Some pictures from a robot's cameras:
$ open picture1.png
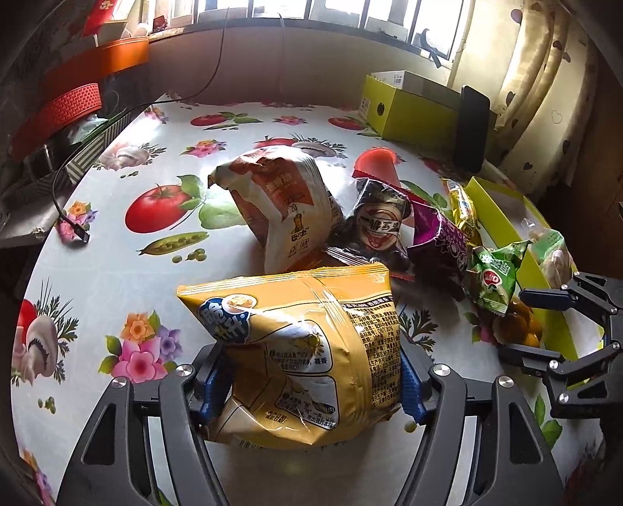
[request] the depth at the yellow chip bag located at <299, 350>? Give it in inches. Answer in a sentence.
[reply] It's roughly 2.8 inches from the lens.
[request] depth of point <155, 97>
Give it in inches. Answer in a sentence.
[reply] The camera is 16.5 inches from point <155, 97>.
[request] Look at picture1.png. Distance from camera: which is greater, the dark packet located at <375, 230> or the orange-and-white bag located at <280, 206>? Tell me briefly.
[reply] Farther: the dark packet
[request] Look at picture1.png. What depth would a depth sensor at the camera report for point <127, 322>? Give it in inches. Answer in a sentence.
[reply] Its depth is about 4.5 inches.
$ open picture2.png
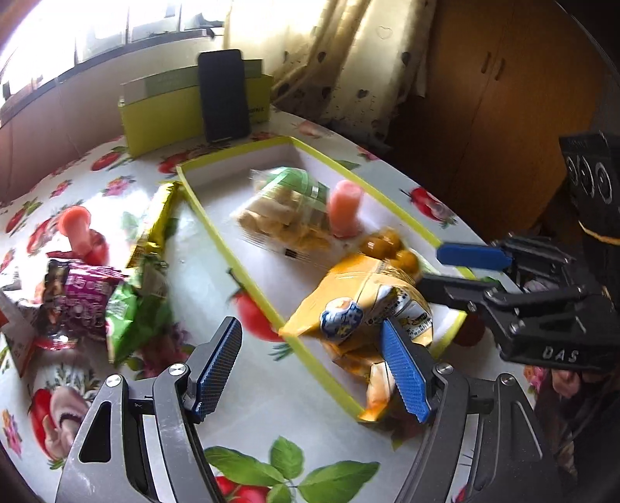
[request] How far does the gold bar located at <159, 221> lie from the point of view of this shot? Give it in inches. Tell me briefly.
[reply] Maybe 7.1 inches.
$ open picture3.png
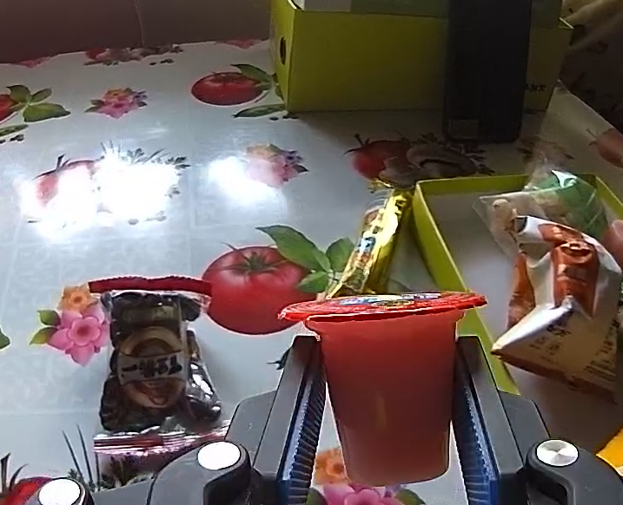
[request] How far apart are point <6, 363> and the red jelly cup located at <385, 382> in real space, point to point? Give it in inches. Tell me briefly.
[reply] Just about 9.4 inches.
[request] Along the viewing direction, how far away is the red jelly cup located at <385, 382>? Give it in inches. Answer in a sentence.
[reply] I'd estimate 4.2 inches.
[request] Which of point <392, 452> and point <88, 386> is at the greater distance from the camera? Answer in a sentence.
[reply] Point <88, 386> is further.
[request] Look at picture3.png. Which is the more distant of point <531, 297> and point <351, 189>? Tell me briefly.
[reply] Looks like point <351, 189>.
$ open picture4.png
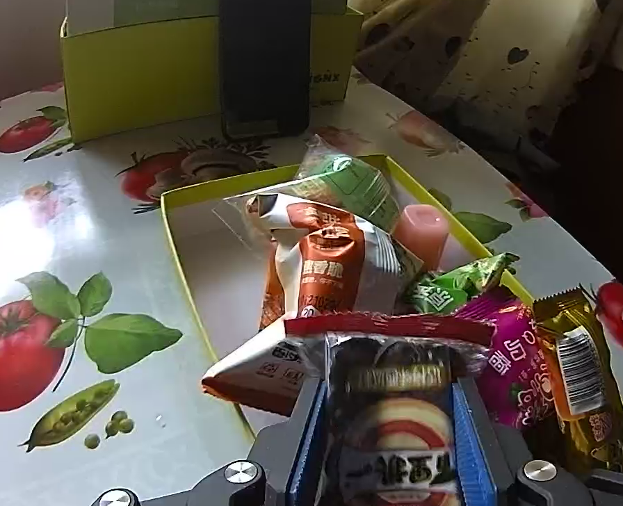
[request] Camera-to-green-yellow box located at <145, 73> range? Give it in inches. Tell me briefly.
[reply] Somewhere near 12.2 inches.
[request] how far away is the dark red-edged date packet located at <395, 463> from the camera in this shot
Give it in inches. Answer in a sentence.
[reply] It's about 3.8 inches away.
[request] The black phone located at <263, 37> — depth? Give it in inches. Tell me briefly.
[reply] Estimated at 12.2 inches.
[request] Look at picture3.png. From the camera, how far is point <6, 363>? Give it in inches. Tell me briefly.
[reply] Around 10.1 inches.
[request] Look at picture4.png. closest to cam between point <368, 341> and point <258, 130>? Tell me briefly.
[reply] Point <368, 341>.
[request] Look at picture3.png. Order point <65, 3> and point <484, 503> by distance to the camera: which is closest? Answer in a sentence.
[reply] Pretty sure it's point <484, 503>.
